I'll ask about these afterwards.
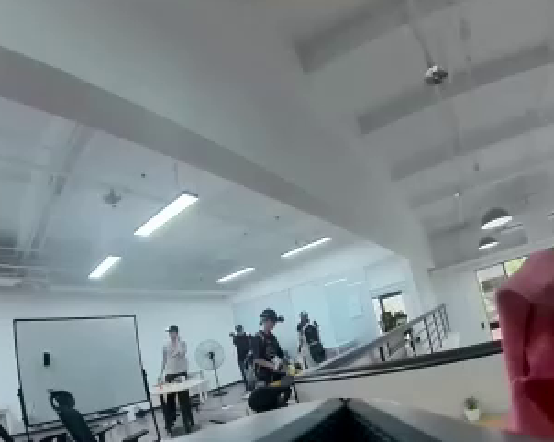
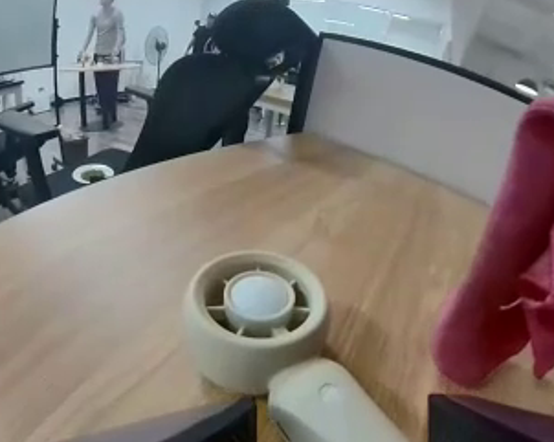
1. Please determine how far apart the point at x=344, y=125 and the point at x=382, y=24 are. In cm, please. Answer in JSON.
{"value_cm": 520}
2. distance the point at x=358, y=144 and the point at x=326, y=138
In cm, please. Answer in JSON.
{"value_cm": 8}
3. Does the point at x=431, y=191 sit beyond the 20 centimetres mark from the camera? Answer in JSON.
{"value": true}
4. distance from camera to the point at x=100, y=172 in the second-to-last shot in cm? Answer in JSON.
{"value_cm": 371}
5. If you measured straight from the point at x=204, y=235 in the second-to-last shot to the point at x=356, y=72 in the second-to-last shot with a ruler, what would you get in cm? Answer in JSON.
{"value_cm": 438}
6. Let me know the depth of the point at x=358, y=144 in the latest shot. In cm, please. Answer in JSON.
{"value_cm": 66}
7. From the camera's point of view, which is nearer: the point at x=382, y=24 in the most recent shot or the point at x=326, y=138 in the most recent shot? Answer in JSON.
{"value": "point at x=326, y=138 in the most recent shot"}
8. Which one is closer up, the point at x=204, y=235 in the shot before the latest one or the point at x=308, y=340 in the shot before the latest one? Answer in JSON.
{"value": "point at x=308, y=340 in the shot before the latest one"}
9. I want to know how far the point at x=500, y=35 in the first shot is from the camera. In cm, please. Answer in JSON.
{"value_cm": 241}
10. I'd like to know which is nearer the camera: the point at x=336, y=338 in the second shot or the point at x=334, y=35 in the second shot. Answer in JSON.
{"value": "point at x=336, y=338 in the second shot"}
